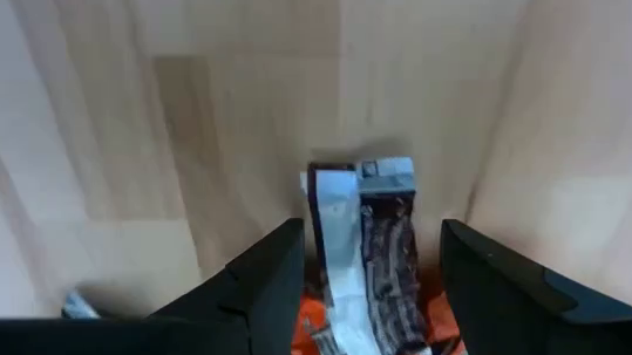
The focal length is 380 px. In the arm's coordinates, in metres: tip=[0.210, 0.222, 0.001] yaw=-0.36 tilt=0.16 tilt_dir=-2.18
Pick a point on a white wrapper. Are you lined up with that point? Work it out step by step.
White wrapper: pixel (359, 260)
Where the gripper would land: (381, 240)
Gap right in the picture ≈ -0.006 m
Gap up in the picture ≈ 0.000 m
Picture right, in the arm's axes = (cos(yaw), sin(yaw)) = (cos(-0.36), sin(-0.36)) = (0.936, -0.352)
Picture up, in the arm's axes = (-sin(yaw), cos(yaw)) = (0.352, 0.936)
Move = gap right * picture right + gap up * picture up = -0.006 * (0.936, -0.352) + 0.000 * (0.352, 0.936) = (-0.006, 0.002) m
New position = tip + move = (0.210, 0.222) + (-0.006, 0.002) = (0.204, 0.224) m
Length of the move = sqrt((-0.006)^2 + 0.002^2) = 0.006 m
Lined up (within 0.02 m)? 0.006 < 0.02, so yes
